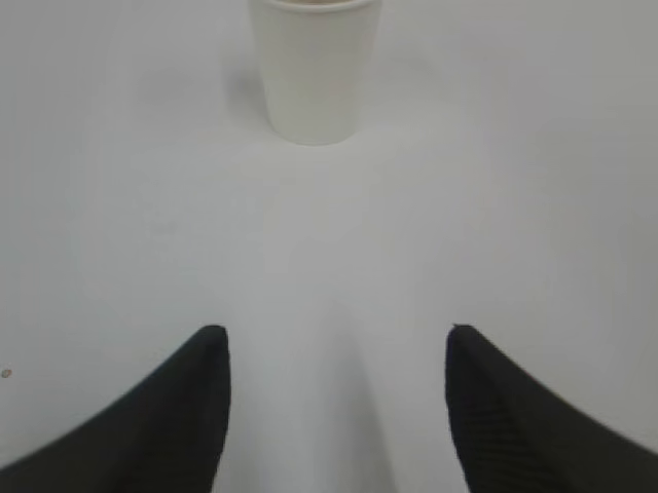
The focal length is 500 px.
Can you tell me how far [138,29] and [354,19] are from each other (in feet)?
0.675

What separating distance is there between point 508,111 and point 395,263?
139 millimetres

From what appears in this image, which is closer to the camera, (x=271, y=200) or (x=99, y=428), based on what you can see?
(x=99, y=428)

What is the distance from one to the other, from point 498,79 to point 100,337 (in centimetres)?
27.1

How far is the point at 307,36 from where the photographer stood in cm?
22.7

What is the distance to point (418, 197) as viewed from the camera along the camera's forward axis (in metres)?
0.251

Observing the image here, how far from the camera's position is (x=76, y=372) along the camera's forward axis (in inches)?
7.35

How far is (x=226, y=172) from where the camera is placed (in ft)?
0.860

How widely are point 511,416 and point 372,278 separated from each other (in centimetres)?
13.5

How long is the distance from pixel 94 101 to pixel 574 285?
276 mm

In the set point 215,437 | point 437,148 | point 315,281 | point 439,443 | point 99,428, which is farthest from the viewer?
point 437,148

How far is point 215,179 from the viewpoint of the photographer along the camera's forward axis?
10.17 inches

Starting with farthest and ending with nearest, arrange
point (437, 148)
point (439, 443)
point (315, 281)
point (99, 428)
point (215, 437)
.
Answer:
point (437, 148)
point (315, 281)
point (439, 443)
point (215, 437)
point (99, 428)

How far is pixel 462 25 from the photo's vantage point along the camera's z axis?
0.374 m

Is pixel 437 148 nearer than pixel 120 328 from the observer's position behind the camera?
No

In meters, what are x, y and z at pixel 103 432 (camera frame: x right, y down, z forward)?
(-0.033, 0.030, 0.076)

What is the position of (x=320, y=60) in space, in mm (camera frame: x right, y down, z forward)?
(-4, -79, 237)

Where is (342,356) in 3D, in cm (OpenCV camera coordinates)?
(0.5, 4.8, 19.1)

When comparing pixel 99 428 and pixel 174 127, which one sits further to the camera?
pixel 174 127

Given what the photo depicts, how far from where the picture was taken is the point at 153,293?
210 millimetres

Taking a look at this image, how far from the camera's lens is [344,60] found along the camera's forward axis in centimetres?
24.1

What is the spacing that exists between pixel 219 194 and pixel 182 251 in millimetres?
39

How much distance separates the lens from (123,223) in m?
0.237
